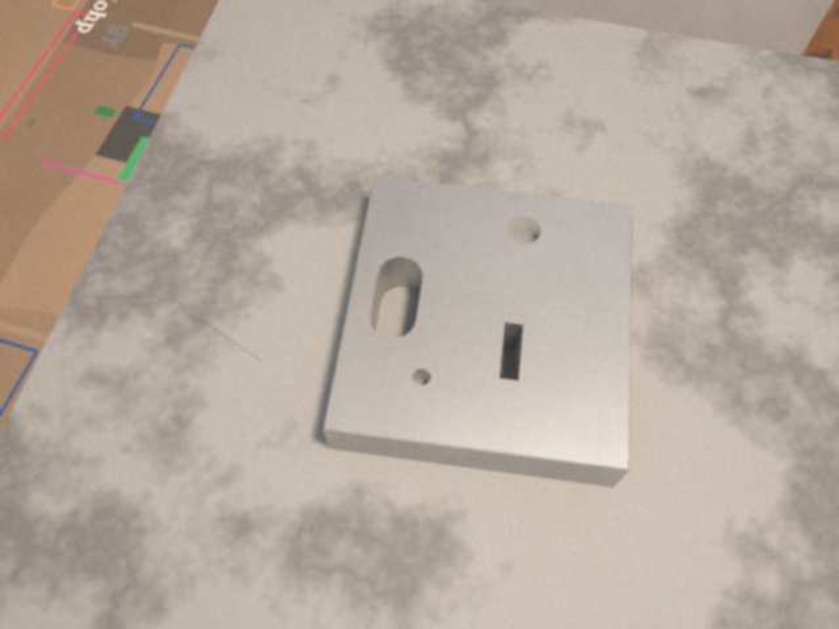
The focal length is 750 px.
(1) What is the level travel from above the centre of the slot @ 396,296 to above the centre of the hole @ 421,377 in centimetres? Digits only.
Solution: 3.1
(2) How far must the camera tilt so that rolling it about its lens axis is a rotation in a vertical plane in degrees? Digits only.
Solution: 63
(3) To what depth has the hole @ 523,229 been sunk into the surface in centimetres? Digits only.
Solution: 0.7
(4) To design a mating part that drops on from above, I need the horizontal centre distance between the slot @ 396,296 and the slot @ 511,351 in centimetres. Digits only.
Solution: 4.3
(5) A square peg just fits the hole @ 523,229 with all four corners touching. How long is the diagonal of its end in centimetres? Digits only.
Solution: 1.2
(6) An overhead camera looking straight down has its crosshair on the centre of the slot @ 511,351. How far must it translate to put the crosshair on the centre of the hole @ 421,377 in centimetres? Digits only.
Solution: 3.1
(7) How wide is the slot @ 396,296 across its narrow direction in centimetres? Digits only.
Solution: 1.6
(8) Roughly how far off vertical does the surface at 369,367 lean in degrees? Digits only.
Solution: 90
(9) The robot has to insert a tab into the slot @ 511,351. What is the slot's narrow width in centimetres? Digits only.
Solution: 0.6
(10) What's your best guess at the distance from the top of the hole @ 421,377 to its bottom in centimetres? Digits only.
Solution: 1.0
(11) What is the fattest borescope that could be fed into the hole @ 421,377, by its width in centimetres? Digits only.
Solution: 0.6
